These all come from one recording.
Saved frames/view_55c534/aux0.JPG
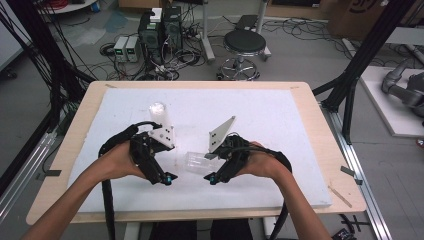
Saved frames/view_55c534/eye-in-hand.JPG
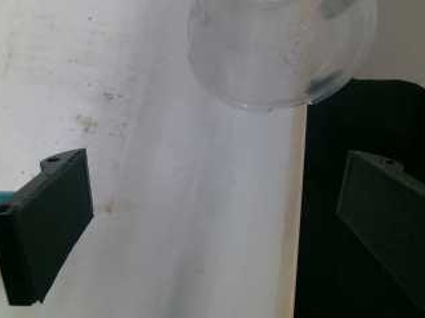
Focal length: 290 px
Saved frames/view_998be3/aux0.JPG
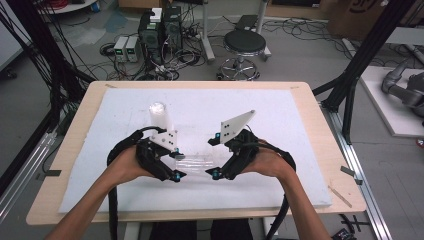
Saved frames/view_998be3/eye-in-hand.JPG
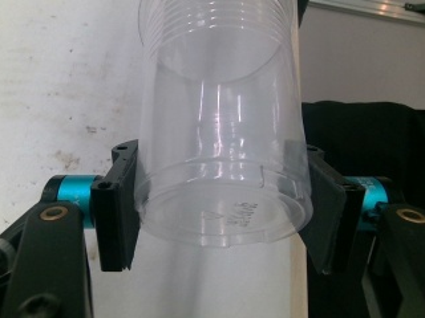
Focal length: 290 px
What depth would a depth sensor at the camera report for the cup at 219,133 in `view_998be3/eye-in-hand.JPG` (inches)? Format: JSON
{"answer_in": 3.2}

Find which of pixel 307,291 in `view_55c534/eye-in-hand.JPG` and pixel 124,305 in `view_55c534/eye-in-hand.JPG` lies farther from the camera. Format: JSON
{"answer": "pixel 307,291 in `view_55c534/eye-in-hand.JPG`"}

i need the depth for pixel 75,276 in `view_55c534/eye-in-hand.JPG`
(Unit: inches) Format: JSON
{"answer_in": 8.2}

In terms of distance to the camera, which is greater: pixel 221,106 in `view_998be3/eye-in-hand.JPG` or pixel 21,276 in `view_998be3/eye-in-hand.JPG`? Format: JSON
{"answer": "pixel 221,106 in `view_998be3/eye-in-hand.JPG`"}

